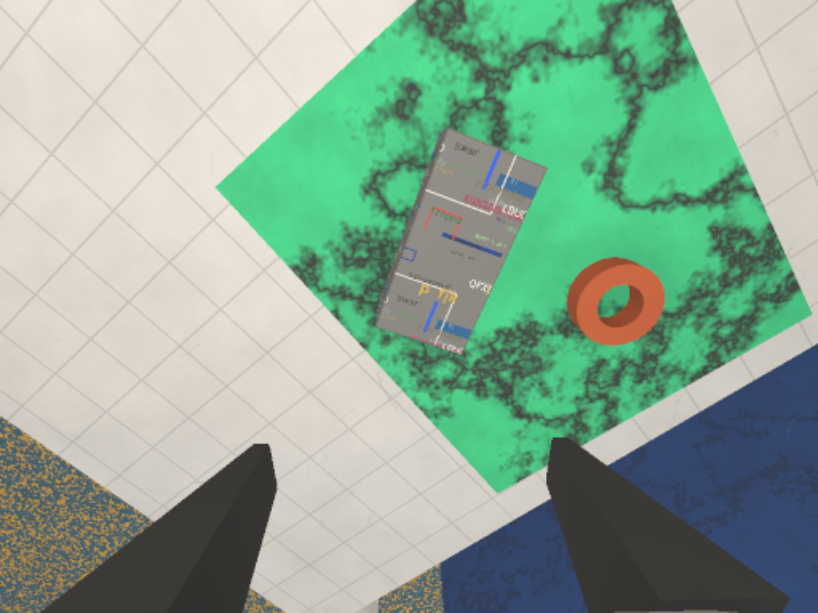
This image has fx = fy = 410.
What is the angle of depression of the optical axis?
69 degrees
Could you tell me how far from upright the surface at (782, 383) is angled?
0 degrees
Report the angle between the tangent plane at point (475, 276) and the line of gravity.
90 degrees
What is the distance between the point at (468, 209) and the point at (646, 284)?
5.6 in
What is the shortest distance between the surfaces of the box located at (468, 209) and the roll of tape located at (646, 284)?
2.7 in
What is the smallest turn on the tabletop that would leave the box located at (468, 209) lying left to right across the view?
70 degrees
